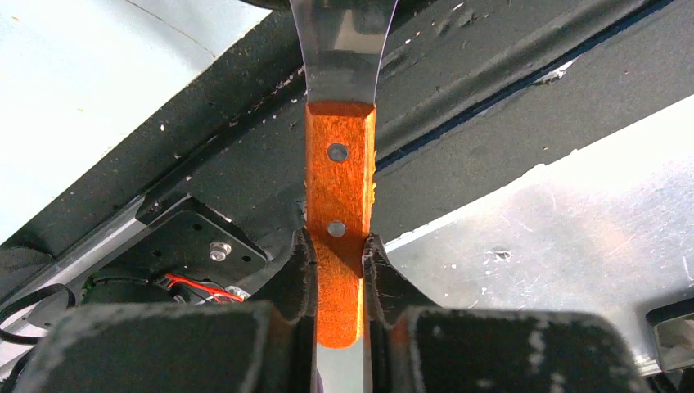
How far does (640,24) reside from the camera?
15.3 centimetres

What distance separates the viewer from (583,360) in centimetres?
3.1

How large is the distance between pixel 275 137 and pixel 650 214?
0.256 m

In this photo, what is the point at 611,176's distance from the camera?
21.4 cm

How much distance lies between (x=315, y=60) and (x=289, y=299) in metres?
0.066

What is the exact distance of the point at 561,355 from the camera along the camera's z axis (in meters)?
0.031

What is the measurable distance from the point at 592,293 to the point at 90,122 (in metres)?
0.390

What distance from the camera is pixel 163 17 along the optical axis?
144 millimetres

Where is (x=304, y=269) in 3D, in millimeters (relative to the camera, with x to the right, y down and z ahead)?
(-13, 21, 100)

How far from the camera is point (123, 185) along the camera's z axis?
223 mm

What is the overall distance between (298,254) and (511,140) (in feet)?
0.457

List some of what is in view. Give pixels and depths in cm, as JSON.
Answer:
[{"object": "scraper", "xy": [339, 188], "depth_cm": 11.3}]

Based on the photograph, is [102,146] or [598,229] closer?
[102,146]

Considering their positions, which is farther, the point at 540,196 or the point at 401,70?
the point at 540,196

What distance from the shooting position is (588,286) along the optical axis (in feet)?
0.988

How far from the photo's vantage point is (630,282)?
0.302m

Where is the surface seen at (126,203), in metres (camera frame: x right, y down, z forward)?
(-0.149, 0.004, 0.234)
